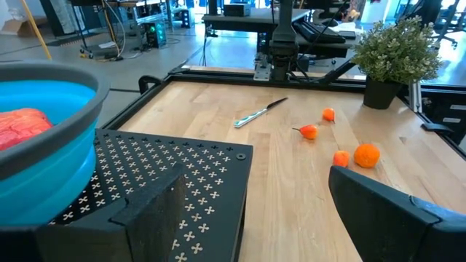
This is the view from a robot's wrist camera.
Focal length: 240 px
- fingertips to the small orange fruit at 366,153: 38.0 cm.
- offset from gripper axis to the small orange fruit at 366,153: 22.3 cm to the right / 12.0 cm down.
